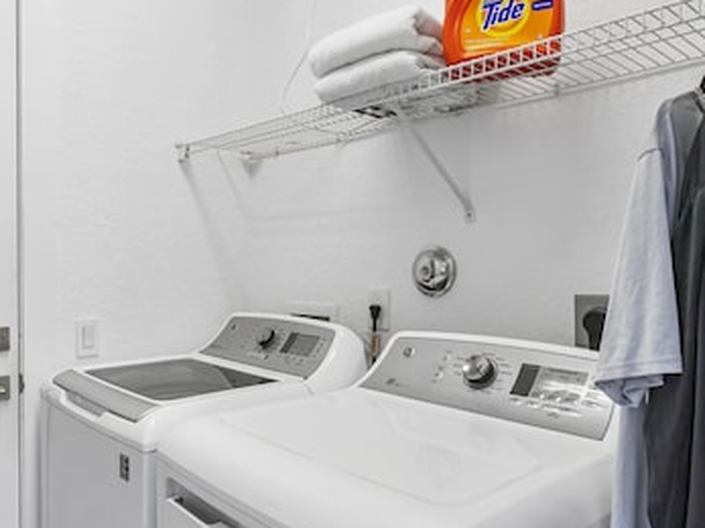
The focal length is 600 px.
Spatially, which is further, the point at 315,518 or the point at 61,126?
the point at 61,126

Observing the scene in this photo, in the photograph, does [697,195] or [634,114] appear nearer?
[697,195]

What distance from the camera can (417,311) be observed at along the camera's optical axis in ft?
5.82

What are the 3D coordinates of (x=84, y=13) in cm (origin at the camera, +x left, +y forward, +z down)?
(87, 185, -81)

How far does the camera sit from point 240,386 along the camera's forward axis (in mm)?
1601

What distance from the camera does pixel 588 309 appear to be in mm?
1401

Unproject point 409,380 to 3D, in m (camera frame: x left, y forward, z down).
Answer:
(-0.13, 1.46, 0.27)

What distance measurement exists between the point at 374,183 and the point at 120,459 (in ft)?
3.53

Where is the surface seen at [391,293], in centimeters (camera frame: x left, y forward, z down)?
(-11, 185, 9)

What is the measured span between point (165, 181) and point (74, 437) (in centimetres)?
92

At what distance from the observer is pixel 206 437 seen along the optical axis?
43.8 inches

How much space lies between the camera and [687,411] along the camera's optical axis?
31.7 inches

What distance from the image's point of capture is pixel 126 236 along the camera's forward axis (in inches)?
77.0

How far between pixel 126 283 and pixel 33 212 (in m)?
0.38

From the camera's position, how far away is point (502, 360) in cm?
134

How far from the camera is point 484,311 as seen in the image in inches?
63.8

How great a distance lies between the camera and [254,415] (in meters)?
1.22

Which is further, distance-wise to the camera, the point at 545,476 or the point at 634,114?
the point at 634,114

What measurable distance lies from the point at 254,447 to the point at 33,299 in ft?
3.51

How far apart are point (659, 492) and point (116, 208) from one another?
169 cm

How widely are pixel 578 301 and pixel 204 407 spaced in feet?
2.88

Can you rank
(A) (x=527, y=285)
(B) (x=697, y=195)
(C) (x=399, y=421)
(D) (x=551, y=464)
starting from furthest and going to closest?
(A) (x=527, y=285)
(C) (x=399, y=421)
(D) (x=551, y=464)
(B) (x=697, y=195)

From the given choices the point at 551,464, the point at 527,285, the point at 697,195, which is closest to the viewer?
the point at 697,195
